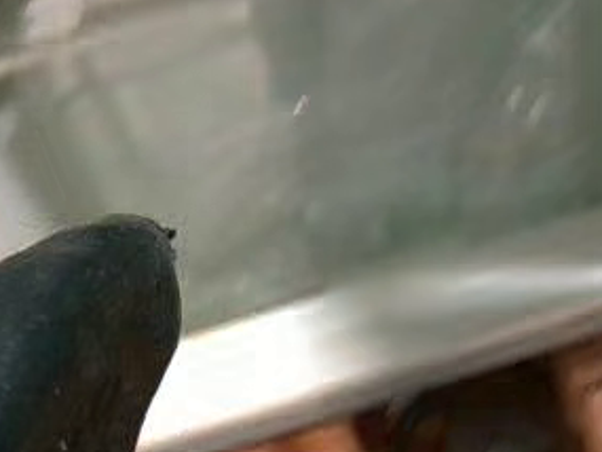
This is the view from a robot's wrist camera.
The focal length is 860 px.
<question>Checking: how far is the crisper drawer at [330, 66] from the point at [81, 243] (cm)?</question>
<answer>Roughly 43.8 cm.</answer>
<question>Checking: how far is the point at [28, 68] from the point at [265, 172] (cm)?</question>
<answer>Roughly 15.0 cm.</answer>
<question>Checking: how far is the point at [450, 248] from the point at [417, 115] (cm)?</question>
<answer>Roughly 10.8 cm.</answer>
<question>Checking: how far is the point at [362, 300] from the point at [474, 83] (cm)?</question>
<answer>Roughly 16.5 cm.</answer>
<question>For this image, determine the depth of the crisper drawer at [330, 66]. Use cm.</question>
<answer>It's roughly 51.3 cm from the lens.</answer>
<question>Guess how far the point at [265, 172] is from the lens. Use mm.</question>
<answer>Somewhere near 551 mm.</answer>
